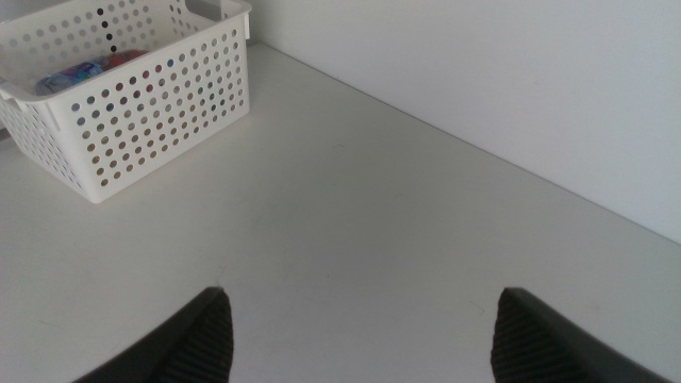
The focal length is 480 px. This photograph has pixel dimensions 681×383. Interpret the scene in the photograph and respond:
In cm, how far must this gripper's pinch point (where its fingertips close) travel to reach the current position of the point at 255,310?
34.9

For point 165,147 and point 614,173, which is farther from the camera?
point 165,147

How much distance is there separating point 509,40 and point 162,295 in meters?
0.444

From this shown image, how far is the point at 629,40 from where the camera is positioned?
44.8cm

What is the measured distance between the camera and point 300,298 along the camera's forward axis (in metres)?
0.458

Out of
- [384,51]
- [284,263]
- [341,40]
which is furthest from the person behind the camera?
[341,40]

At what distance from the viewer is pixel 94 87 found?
0.454 m

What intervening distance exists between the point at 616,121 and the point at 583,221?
0.114 m

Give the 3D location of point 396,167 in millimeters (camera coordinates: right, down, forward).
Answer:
(70, -29, 601)

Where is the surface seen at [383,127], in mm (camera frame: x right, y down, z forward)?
(60, -88, 662)

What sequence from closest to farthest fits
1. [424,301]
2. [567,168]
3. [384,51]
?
1. [424,301]
2. [567,168]
3. [384,51]

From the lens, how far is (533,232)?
525 millimetres

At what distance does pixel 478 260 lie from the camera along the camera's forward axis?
19.53 inches

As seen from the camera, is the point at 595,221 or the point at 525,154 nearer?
the point at 595,221

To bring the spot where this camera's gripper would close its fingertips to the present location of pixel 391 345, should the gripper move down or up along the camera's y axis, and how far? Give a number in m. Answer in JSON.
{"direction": "down", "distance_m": 0.104}

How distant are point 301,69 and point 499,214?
402 mm

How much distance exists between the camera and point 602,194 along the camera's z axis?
1.805ft

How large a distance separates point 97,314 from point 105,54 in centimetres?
37.9

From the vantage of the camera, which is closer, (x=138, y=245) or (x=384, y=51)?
(x=138, y=245)

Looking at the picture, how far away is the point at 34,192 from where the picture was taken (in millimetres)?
556

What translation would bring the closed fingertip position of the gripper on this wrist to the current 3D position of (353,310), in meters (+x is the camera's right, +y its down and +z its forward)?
(0.006, 0.080, 0.330)

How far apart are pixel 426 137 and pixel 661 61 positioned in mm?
276

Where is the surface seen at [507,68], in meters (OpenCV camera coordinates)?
(0.188, -0.138, 0.544)

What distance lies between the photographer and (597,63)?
1.567 feet

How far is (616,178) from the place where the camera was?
0.529 m

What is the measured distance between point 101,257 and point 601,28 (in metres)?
0.537

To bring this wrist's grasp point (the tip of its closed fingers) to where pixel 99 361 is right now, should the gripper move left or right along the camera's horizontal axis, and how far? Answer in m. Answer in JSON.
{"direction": "left", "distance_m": 0.209}
